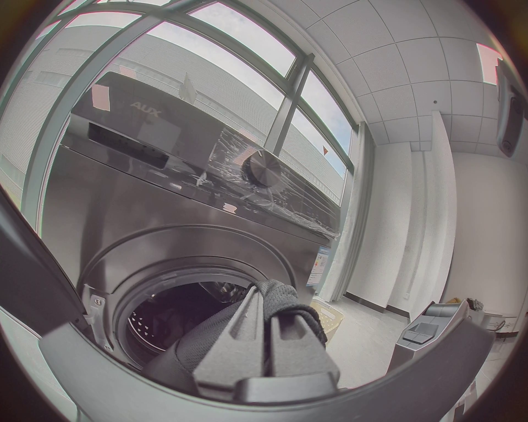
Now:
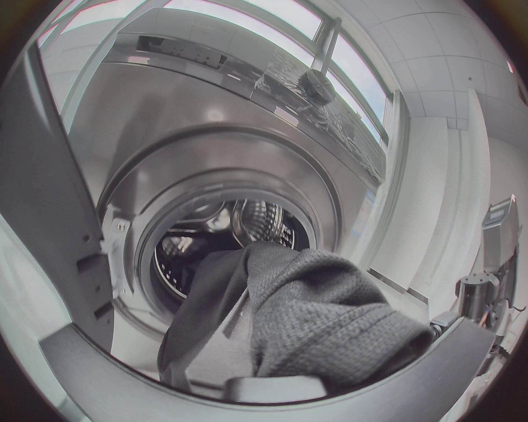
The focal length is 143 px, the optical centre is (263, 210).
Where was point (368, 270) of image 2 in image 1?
[344, 294]
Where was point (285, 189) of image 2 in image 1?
[233, 267]
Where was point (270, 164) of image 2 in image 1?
[217, 249]
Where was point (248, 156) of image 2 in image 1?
[196, 246]
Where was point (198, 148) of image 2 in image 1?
[152, 244]
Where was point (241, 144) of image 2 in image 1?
[189, 237]
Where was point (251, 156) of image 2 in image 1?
[199, 246]
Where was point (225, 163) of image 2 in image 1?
[177, 254]
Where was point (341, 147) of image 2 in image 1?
[287, 221]
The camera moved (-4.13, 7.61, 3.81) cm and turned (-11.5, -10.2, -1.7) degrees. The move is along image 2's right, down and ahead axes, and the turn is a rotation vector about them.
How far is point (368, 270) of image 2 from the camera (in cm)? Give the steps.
In image 1: (344, 294)
Lens distortion: too large to triangulate
Estimated depth ≈ 185.7 cm
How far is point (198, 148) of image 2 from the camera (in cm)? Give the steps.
In image 1: (152, 244)
Lens distortion: too large to triangulate
Estimated depth ≈ 14.4 cm
